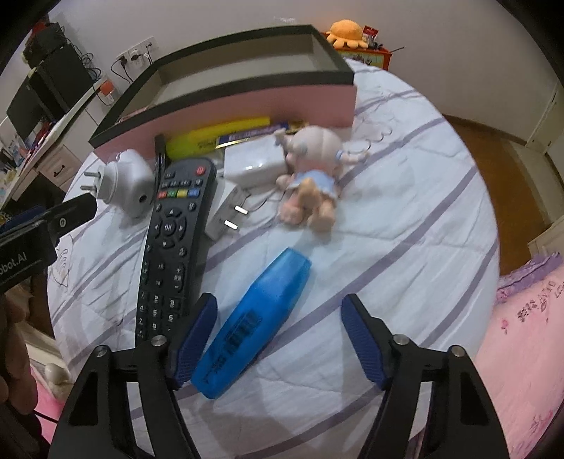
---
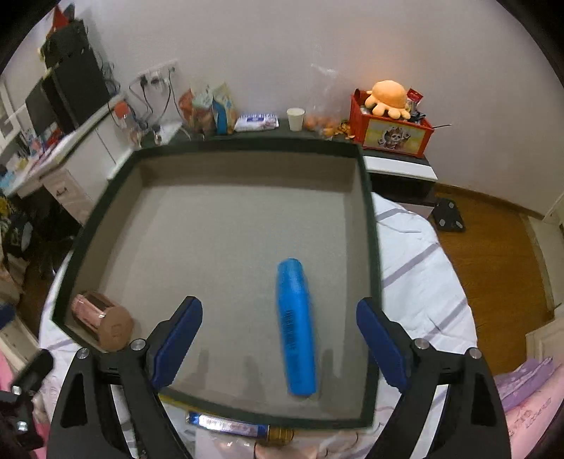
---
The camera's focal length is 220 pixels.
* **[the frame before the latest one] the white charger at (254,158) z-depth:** 0.151 m
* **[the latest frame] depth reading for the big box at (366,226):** 0.157 m
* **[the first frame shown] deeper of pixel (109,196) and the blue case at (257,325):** Pixel (109,196)
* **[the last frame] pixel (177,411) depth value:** 0.129 m
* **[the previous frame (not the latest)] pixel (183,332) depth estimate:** 0.081 m
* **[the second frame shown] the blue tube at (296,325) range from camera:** 0.145 m
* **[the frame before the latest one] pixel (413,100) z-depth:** 0.189 m
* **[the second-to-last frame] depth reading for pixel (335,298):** 0.121 m
